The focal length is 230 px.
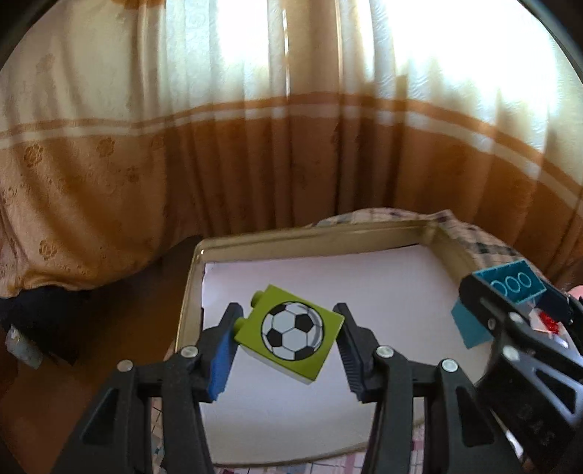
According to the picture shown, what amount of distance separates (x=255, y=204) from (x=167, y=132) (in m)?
0.589

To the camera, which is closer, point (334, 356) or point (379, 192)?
point (334, 356)

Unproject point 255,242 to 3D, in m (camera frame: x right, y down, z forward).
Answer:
(-0.036, 0.005, 0.228)

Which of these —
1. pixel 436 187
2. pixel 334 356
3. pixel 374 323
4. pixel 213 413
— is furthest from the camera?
pixel 436 187

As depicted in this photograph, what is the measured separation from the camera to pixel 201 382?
61mm

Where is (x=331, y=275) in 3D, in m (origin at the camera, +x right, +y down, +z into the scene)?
(0.042, 0.040, 0.233)

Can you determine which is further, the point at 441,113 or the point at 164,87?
the point at 164,87

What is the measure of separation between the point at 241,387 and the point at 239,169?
29.94 inches

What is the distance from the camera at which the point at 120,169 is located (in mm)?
695

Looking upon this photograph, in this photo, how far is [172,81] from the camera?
2.382 ft

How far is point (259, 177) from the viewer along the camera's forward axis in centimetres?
74.2

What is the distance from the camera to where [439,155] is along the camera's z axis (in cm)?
42.4

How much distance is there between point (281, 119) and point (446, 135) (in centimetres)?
43.1

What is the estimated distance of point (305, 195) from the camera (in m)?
0.652

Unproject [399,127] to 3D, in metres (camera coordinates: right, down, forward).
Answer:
(0.246, -0.252, 0.433)

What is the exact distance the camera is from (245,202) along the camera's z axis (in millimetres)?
870

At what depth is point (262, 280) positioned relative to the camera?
0.223 m

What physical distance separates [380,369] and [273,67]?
657mm

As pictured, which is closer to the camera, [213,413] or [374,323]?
[213,413]

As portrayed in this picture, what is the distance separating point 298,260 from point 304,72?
47.8 centimetres

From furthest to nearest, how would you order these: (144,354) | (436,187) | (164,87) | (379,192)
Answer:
(164,87) > (144,354) > (379,192) > (436,187)

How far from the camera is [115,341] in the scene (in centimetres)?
71.1

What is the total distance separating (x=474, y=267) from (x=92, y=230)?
1.039 metres
